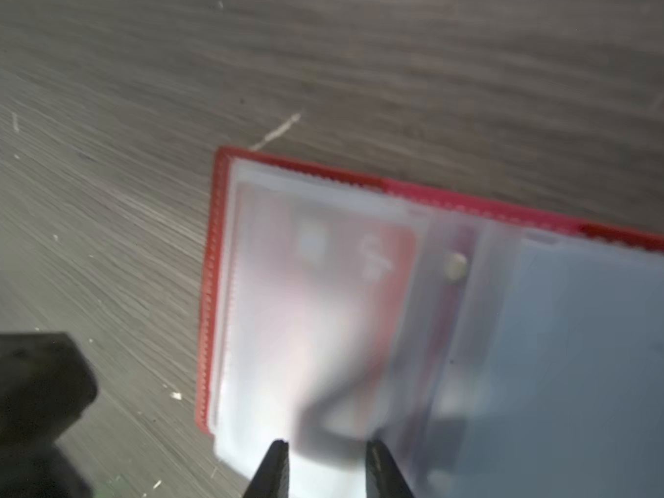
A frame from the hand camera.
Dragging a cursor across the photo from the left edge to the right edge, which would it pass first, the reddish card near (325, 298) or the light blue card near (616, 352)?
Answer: The reddish card.
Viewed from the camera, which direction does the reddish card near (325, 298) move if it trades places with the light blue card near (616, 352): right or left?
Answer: Right.
